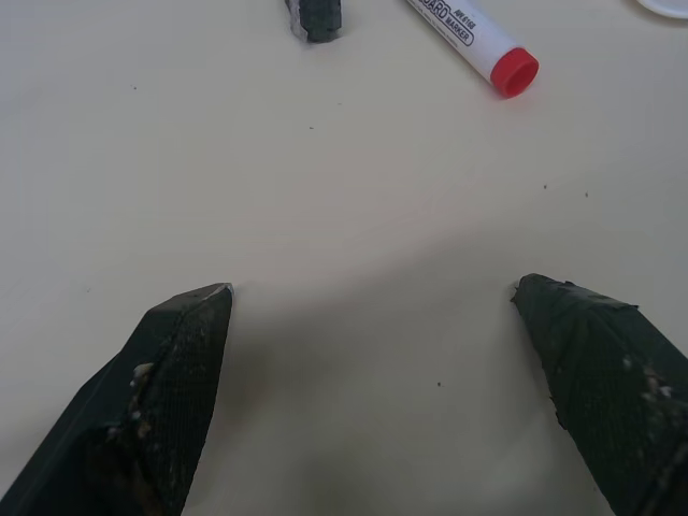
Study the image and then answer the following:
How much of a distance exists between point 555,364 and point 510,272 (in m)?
0.029

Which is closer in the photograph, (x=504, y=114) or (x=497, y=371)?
(x=497, y=371)

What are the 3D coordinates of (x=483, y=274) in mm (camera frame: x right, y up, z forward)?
(34, -4, 105)

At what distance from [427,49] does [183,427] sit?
0.433 ft

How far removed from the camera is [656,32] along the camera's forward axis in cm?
13.9

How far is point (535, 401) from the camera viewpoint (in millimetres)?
92

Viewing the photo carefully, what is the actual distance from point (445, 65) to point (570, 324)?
9.6 cm

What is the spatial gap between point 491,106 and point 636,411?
0.096 metres

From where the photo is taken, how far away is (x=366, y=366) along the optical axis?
96mm

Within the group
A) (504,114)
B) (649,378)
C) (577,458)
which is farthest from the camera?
(504,114)

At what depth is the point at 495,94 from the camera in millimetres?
130

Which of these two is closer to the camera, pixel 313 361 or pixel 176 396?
pixel 176 396

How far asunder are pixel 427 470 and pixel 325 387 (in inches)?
1.06

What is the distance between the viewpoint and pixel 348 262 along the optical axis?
0.107 m

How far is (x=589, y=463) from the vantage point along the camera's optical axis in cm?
7.2

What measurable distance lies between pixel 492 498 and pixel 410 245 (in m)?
0.058

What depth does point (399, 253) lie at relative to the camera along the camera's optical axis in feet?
0.353

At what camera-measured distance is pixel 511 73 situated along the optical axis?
11.8 centimetres

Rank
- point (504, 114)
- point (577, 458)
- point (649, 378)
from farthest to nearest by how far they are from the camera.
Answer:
1. point (504, 114)
2. point (577, 458)
3. point (649, 378)

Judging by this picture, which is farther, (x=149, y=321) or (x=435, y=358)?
(x=435, y=358)

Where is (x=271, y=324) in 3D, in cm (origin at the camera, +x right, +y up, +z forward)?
(-1.7, -1.5, 10.1)

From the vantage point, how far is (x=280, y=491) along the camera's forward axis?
0.276 feet

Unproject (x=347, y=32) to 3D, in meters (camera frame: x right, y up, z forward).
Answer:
(0.001, 0.078, 0.145)
